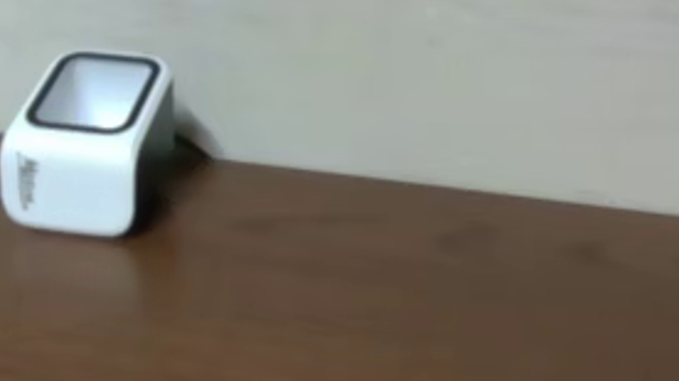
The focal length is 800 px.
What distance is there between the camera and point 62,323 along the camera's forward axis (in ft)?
1.371

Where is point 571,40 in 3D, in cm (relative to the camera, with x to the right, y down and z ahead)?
(16.1, -10.3, 56.5)

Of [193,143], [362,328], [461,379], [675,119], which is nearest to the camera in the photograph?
[461,379]

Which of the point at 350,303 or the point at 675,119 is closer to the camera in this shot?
the point at 350,303

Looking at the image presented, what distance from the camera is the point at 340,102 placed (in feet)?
1.981

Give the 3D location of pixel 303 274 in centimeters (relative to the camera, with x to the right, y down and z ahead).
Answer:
(-2.1, 5.1, 48.3)

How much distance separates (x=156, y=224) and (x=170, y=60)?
14.7cm

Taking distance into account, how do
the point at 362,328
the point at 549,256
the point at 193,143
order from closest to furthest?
1. the point at 362,328
2. the point at 549,256
3. the point at 193,143

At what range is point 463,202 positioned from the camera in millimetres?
596

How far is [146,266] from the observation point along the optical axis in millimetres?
477

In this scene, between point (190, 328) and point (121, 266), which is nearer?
point (190, 328)

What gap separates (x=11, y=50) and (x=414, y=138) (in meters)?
0.319

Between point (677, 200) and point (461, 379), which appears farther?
point (677, 200)

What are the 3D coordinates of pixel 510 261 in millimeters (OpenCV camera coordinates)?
(111, 47, 516)

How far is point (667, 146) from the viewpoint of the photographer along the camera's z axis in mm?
584

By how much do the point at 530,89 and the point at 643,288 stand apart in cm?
16.8

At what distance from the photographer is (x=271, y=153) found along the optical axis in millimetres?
629

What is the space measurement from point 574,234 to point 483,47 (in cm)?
14.6

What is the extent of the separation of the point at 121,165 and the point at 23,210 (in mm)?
77

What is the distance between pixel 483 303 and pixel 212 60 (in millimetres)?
279

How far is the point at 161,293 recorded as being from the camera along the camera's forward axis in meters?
0.452

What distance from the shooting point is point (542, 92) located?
0.582 meters

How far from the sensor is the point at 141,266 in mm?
476
